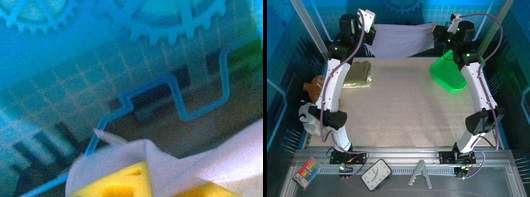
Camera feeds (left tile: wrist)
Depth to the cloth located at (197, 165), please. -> roughly 0.074 metres
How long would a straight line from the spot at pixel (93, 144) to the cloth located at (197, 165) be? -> roughly 0.438 metres
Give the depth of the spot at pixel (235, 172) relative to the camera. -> roughly 0.071 metres
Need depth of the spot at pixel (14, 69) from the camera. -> roughly 0.361 metres
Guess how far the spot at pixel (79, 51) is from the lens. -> roughly 0.369 metres
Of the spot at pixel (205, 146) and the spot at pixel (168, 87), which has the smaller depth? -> the spot at pixel (168, 87)
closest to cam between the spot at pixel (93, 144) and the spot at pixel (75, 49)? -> the spot at pixel (75, 49)
